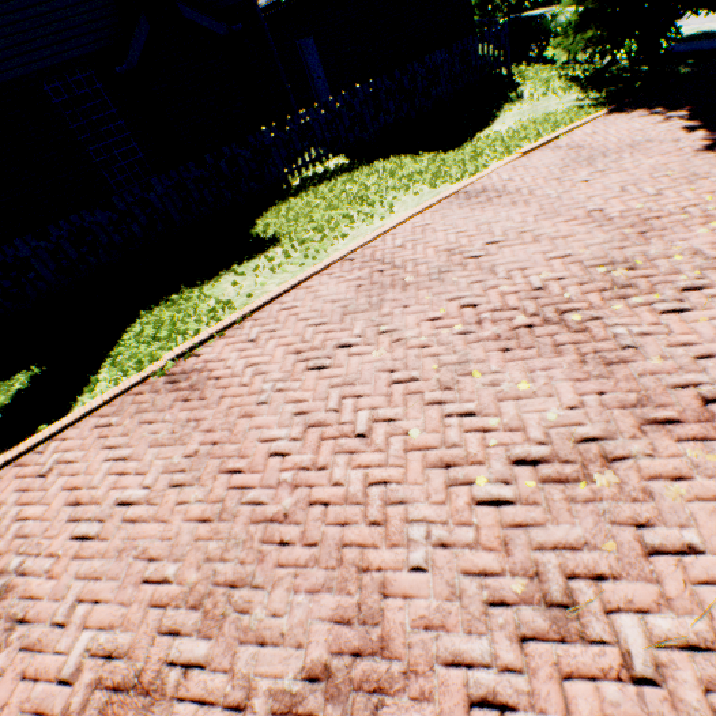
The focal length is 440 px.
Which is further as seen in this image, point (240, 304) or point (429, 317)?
point (240, 304)

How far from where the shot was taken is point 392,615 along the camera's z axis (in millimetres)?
2793

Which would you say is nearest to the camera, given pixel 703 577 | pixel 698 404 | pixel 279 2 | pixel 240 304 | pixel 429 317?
pixel 703 577

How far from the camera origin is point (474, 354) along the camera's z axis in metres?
4.34

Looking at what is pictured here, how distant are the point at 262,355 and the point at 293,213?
4.42 metres

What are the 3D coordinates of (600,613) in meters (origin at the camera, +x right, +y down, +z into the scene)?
(1.39, 1.45, 2.44)

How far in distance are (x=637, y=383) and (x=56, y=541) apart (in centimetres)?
531

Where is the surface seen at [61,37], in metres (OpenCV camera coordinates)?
(-6.40, -6.97, 9.70)

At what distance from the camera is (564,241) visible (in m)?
5.46

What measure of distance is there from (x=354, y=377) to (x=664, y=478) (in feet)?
9.30

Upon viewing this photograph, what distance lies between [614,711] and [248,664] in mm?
2101

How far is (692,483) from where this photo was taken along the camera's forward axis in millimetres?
2774

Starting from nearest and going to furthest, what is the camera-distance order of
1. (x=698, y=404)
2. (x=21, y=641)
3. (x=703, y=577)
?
(x=703, y=577) < (x=698, y=404) < (x=21, y=641)

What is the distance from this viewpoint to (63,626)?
3.51 metres

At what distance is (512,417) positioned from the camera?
363cm

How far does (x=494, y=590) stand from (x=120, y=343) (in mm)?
6099

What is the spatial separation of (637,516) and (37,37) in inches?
530

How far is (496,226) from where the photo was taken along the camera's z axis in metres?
6.30

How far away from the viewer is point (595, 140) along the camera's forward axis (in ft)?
26.5

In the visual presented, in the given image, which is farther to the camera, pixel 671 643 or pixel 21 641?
pixel 21 641

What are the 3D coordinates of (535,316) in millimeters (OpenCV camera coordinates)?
(1887, -442, 4486)

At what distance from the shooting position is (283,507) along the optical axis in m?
3.69

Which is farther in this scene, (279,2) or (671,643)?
(279,2)
